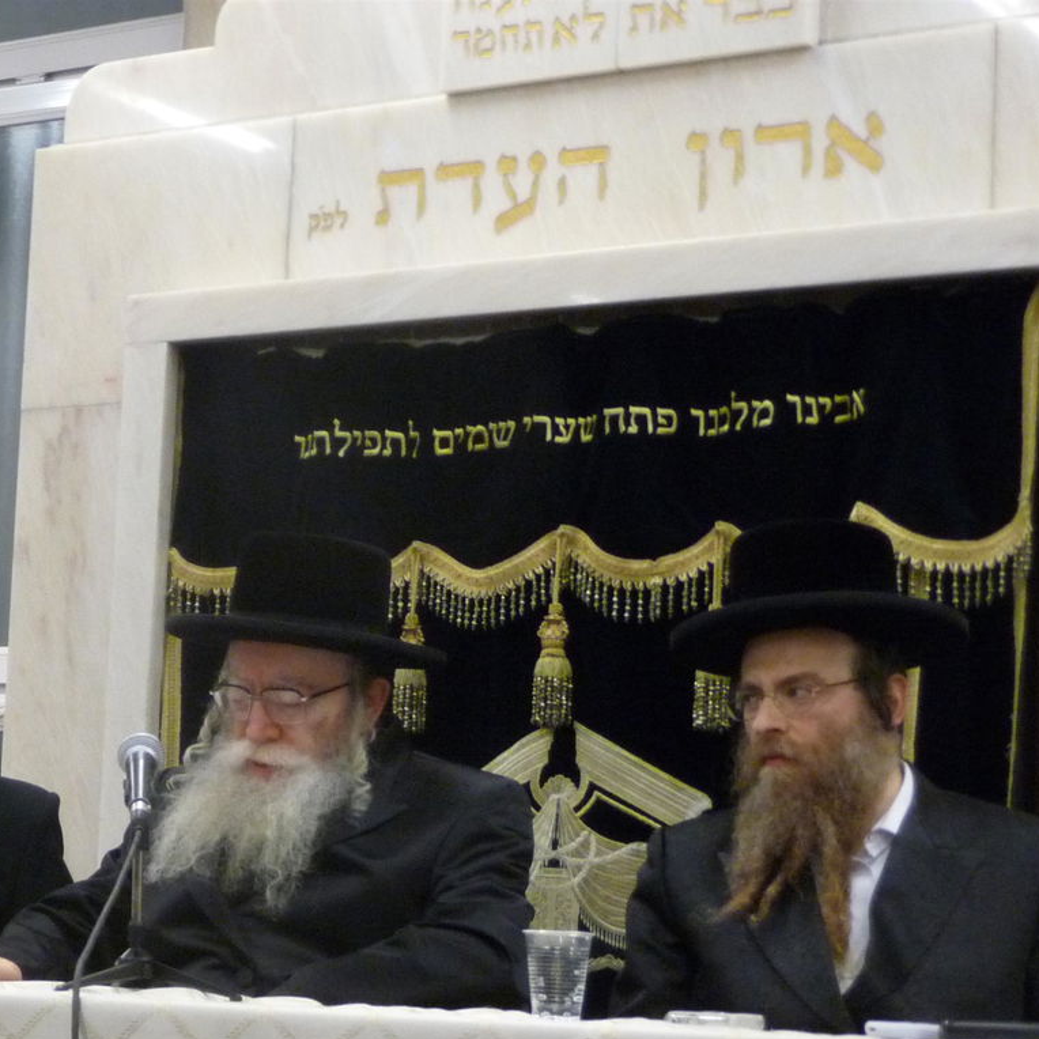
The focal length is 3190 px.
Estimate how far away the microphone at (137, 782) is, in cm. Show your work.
Edge pixels: (140, 732), (140, 821)
Physical span across the line of sight ≈ 9.9 cm
Span in pixels = 821 − 732 = 89 px
Distance = focal length × physical span ÷ span in pixels = 3190 × 9.9 ÷ 89 = 354.8 cm
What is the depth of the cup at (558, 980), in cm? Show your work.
Edge pixels: (558, 930), (558, 1018)
Physical span across the line of sight ≈ 9.1 cm
Span in pixels = 1018 − 930 = 88 px
Distance = focal length × physical span ÷ span in pixels = 3190 × 9.1 ÷ 88 = 329.9 cm
